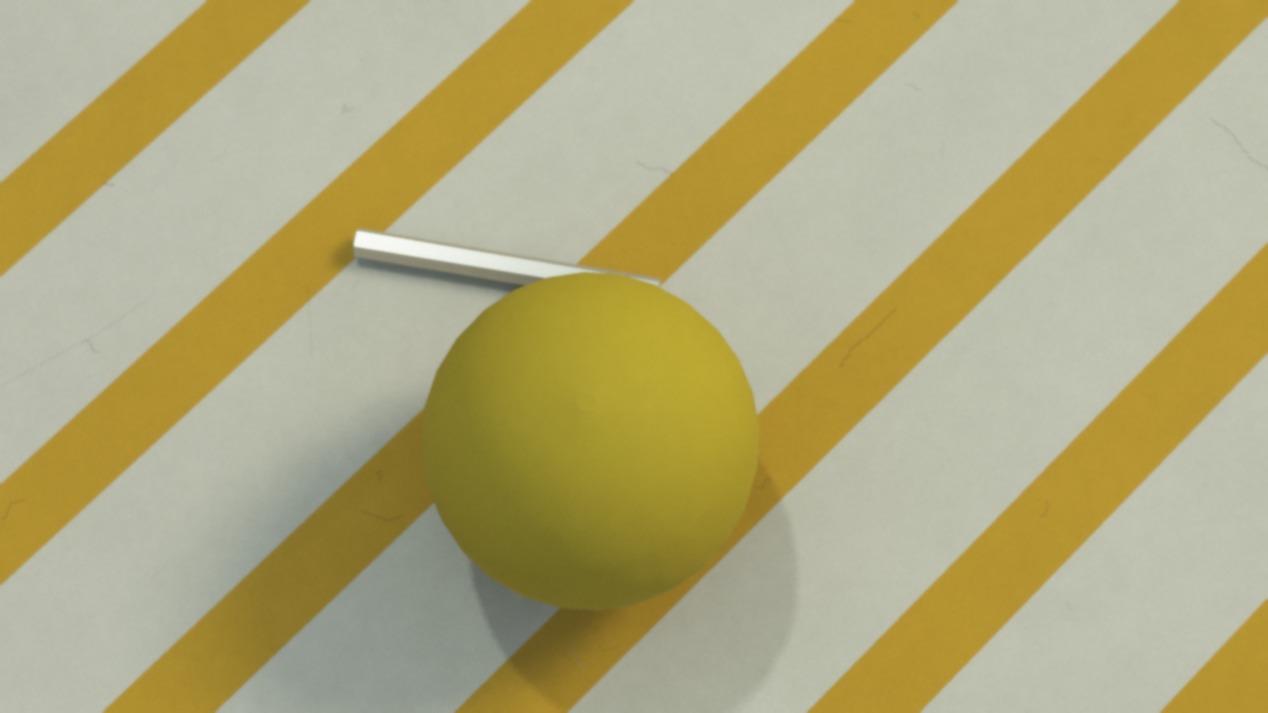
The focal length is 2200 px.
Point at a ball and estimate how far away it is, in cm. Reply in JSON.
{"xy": [590, 441], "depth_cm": 28.0}
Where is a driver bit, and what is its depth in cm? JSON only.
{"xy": [467, 259], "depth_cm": 33.0}
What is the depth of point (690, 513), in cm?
28.7
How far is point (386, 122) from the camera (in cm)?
34.0
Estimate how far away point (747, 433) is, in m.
0.294
